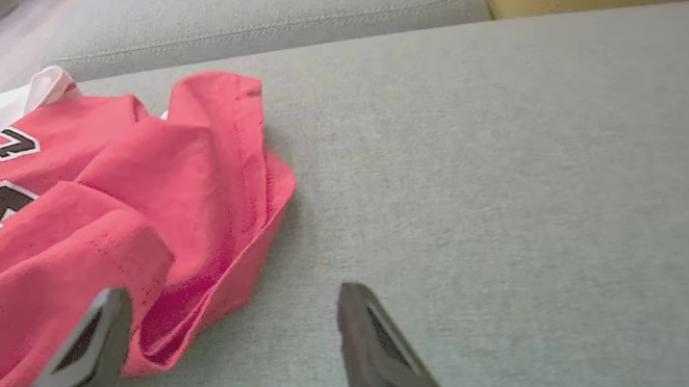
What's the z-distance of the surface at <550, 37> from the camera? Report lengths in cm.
approx. 35.7 centimeters
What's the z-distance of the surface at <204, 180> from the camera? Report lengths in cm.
approx. 20.4 centimeters
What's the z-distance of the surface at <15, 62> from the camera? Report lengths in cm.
approx. 139.5 centimeters
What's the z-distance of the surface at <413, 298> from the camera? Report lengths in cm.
approx. 20.1 centimeters
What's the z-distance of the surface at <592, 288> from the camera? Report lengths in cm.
approx. 20.3 centimeters
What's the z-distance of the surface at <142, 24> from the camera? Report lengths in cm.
approx. 56.7 centimeters
